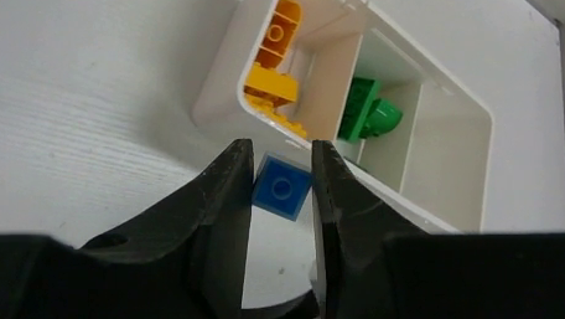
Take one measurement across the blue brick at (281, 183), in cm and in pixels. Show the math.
True span ≈ 1.6 cm
Edges: (270, 212), (290, 163)
Span in the image = √((290 - 270)² + (212 - 163)²) = 53 px
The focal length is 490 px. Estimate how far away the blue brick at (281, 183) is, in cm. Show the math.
Depth = focal length × true span / span in the image = 490 × 1.6 / 53 = 14.8 cm
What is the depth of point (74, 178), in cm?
31.8
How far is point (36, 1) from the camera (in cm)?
32.4
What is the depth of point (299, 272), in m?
0.419
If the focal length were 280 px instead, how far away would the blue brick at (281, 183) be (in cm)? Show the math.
Depth = focal length × true span / span in the image = 280 × 1.6 / 53 = 8.5 cm
